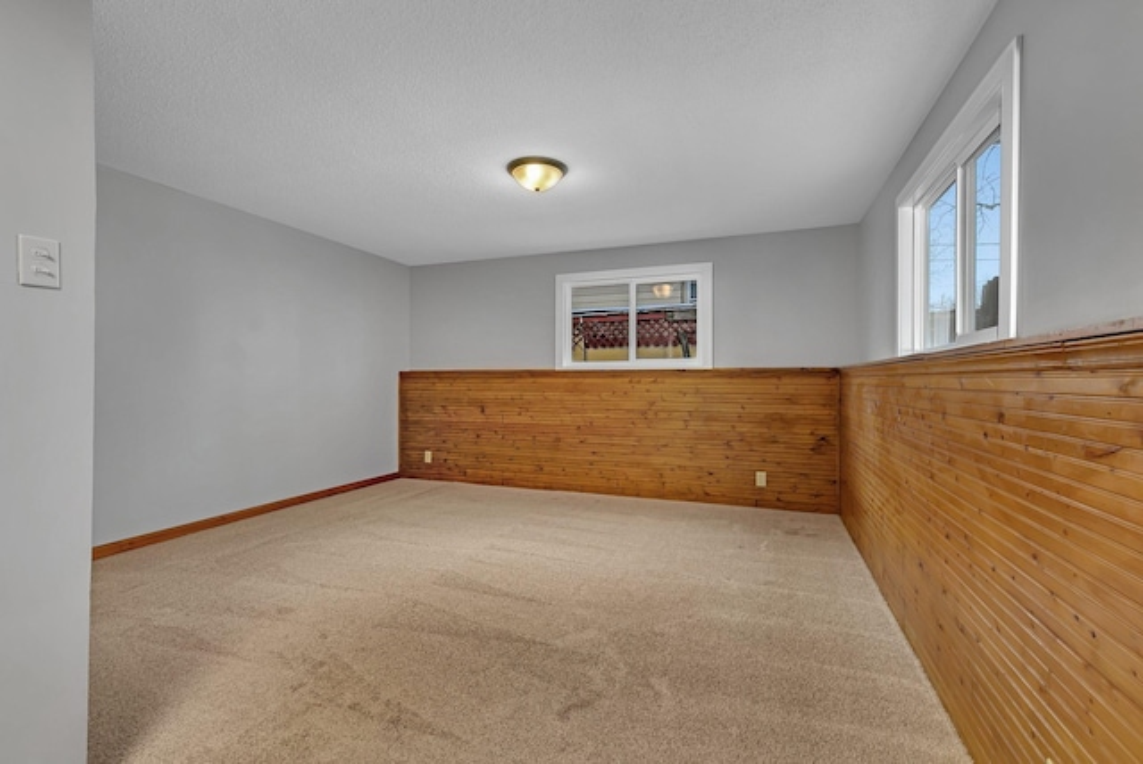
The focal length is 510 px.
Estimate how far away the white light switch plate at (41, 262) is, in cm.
121.4
